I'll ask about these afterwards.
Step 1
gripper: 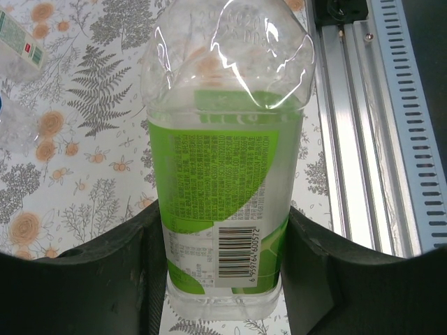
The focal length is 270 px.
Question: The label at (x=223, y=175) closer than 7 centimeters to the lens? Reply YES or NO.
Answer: NO

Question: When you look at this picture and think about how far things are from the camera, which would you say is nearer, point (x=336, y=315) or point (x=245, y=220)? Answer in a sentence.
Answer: The nearer one is point (x=336, y=315).

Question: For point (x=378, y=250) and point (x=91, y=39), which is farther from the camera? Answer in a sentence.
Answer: I'd go with point (x=91, y=39).

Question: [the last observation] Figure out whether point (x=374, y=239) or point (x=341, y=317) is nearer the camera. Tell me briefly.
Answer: Should be point (x=341, y=317).

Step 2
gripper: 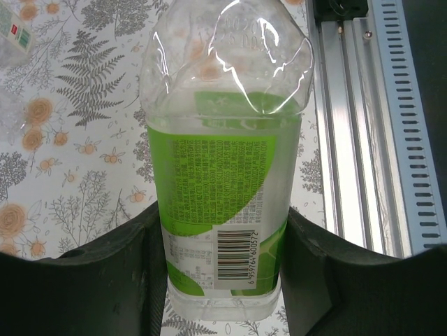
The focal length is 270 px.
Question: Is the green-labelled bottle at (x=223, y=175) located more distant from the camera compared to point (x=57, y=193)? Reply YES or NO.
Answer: NO

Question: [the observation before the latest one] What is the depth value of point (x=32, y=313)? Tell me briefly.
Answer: Roughly 4.7 centimeters from the viewpoint.

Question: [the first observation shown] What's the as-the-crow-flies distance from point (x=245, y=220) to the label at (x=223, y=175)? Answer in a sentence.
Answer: It comes to 1.9 centimeters.

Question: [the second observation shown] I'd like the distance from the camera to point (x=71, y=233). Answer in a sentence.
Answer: Its depth is about 32.4 centimeters.

